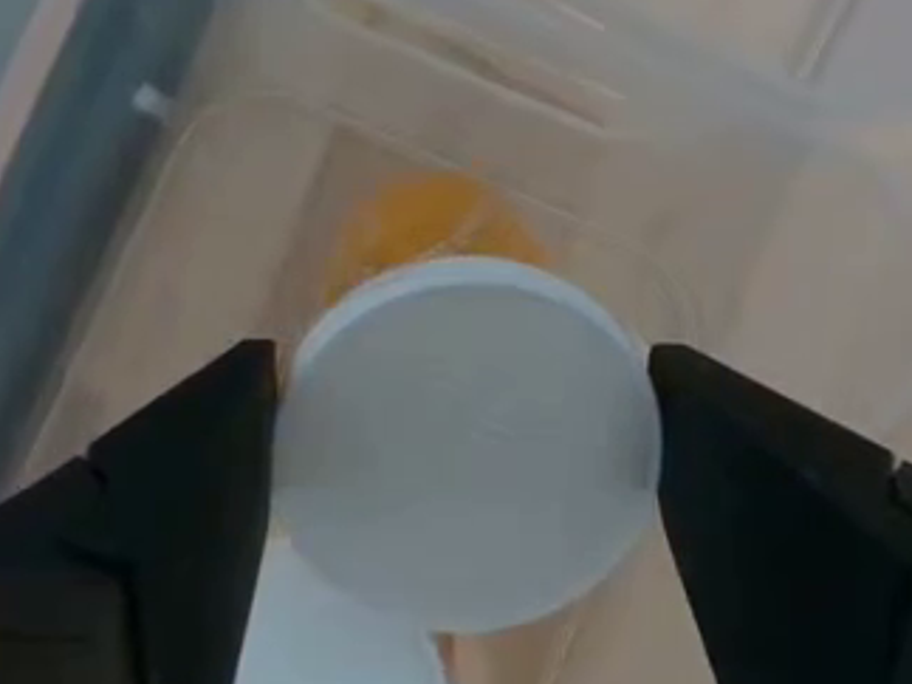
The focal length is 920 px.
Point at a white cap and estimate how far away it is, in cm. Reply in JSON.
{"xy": [467, 436], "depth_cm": 9.6}
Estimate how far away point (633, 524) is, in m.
0.099
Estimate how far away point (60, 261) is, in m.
0.193
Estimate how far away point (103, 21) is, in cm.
19.4
